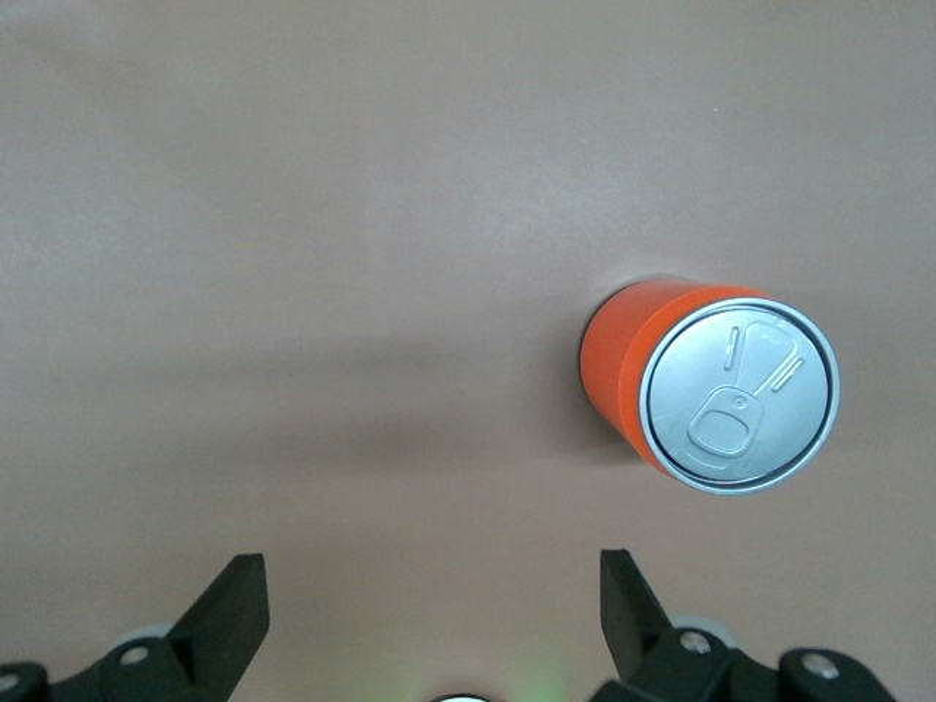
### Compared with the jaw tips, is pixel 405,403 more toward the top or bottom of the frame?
top

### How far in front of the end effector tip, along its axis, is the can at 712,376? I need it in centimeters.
approx. 29.5 centimeters

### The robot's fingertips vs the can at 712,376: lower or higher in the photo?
lower

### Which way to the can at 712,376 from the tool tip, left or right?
right

